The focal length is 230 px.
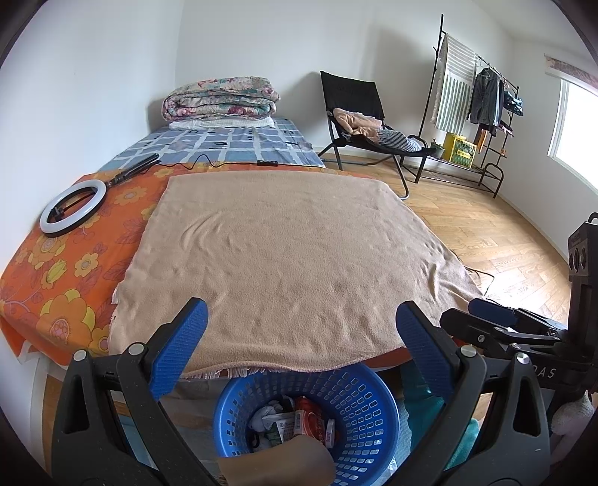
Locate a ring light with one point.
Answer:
(73, 208)

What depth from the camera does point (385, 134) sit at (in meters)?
1.287

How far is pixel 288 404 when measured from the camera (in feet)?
1.320

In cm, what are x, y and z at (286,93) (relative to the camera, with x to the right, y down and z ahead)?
(-11.5, -118.8, 166.3)

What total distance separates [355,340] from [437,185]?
2077mm

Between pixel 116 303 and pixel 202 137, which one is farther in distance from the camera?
pixel 202 137

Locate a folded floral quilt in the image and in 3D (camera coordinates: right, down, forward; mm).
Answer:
[221, 99], at (-481, -832, 1172)

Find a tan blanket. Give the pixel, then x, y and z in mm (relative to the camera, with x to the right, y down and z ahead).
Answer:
[299,262], at (-1, 43, 381)

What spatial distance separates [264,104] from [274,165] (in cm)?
79.8

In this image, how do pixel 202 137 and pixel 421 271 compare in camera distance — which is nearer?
pixel 421 271

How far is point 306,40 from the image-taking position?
1399 mm

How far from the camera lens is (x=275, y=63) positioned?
149.9 centimetres

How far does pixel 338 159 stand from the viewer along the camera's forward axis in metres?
1.422

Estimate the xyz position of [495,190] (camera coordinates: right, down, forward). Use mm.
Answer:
(2544, -586, 2144)

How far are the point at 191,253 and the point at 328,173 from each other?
21.57 inches

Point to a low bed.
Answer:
(49,277)

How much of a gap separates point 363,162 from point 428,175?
2.457 ft

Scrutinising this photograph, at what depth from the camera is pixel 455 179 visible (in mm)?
2170

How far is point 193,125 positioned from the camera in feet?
3.929

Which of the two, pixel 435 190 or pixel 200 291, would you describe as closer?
pixel 200 291

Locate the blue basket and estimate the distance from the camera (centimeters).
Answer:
(359, 404), 31.4 centimeters

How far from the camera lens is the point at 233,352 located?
237 mm

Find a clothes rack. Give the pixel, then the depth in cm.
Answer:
(429, 93), 147.1 cm
